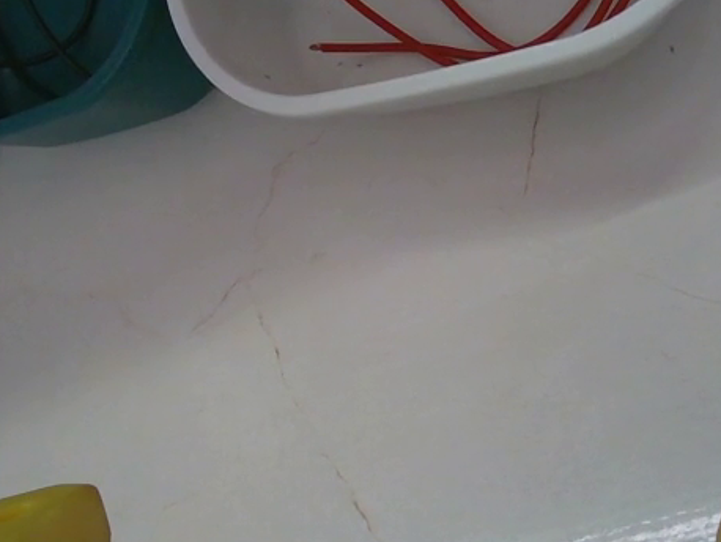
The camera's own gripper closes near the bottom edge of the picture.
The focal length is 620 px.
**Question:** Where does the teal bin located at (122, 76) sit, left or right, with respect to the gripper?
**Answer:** Left

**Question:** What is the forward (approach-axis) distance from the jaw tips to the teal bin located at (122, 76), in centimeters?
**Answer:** 14.4 centimeters

